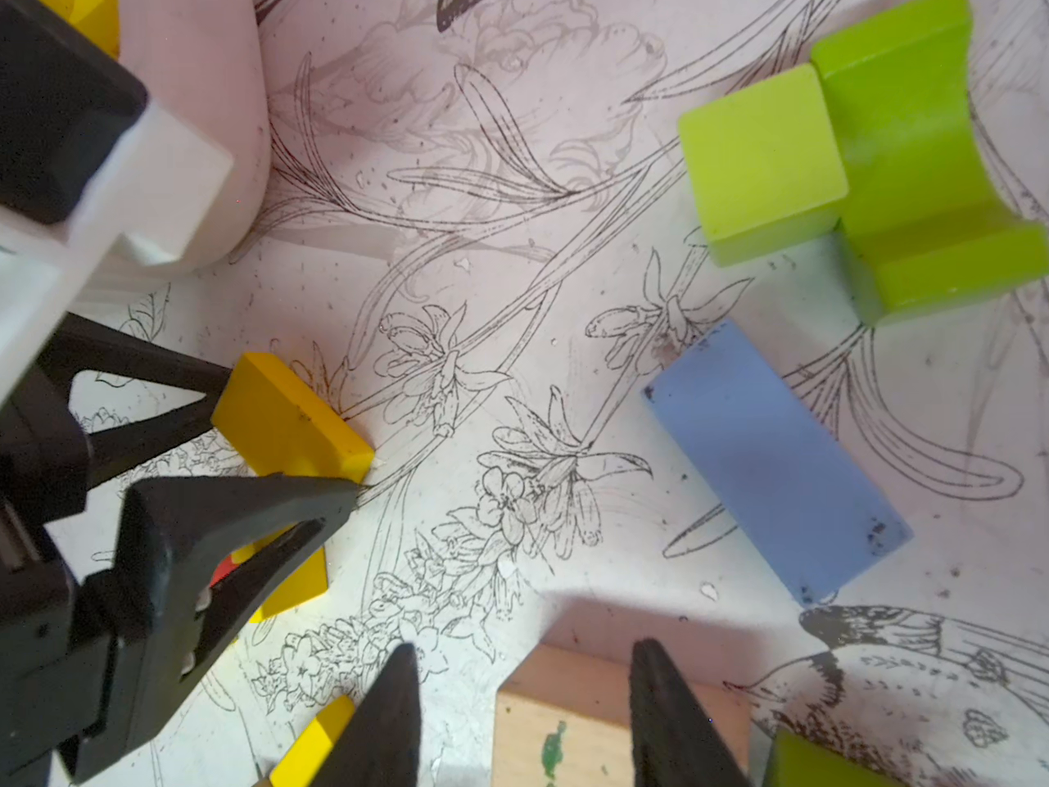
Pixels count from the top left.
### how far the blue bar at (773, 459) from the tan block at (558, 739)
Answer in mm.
Around 81 millimeters.

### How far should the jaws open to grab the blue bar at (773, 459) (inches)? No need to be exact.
The blue bar at (773, 459): about 1 inch.

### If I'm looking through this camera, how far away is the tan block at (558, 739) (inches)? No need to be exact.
5 inches or so.

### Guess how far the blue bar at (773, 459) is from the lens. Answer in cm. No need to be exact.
13 centimeters.

